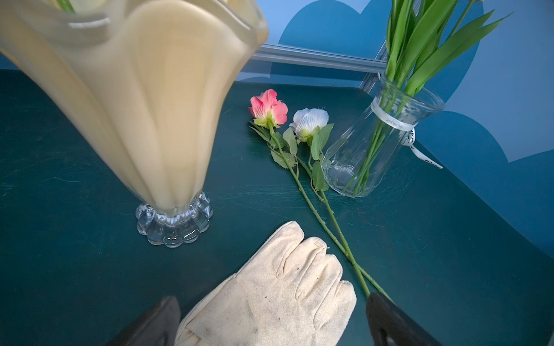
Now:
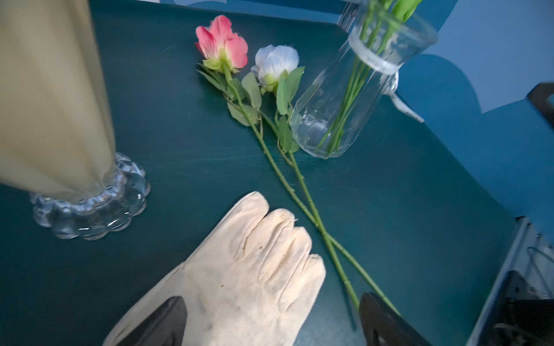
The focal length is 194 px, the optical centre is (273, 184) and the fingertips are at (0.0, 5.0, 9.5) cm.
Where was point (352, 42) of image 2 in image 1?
[374, 108]
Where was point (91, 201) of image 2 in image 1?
[179, 217]
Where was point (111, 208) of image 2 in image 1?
[188, 224]
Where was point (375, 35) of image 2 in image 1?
[392, 103]
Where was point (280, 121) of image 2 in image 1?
[313, 165]
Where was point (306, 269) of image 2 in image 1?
[338, 293]
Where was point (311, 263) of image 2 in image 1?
[342, 288]
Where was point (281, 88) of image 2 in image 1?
[315, 140]
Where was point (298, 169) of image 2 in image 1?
[329, 205]
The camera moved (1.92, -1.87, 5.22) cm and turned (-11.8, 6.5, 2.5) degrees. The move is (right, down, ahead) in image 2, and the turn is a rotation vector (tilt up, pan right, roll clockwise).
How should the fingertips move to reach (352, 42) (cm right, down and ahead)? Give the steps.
Match in image 1: (374, 108)
Lens distortion: small, but non-square pixels can throw off triangulation
Estimated depth ≈ 21.4 cm
Right of the camera ≈ 8.7 cm
Down from the camera ≈ -14.7 cm
Offset = (right, down, depth) − fingertips = (8.7, -14.7, 21.4) − (0.0, 5.0, 9.5) = (8.7, -19.7, 11.9) cm
Between the fingers? no
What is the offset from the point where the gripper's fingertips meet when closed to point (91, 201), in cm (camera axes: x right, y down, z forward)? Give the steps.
Match in image 1: (179, 217)
Lens distortion: small
Without the rotation = (179, 217) rotated by (11.8, -6.5, -2.5) degrees = (153, 182)
Shift in x = 153 − 91 = 62 px
Pixels from centre = 153 − 273 = -120 px
Depth = (focal length × move right − pixels from centre × move ahead) ÷ shift = (194 × 1.92 − (-120) × 5.22) ÷ 62 = (372.48 − (-626.4)) ÷ 62 = 998.88 ÷ 62 = 16.1 cm
Right of the camera ≈ -15.1 cm
Down from the camera ≈ 1.2 cm
Offset = (right, down, depth) − fingertips = (-15.1, 1.2, 16.1) − (0.0, 5.0, 9.5) = (-15.1, -3.8, 6.6) cm
Between the fingers? no
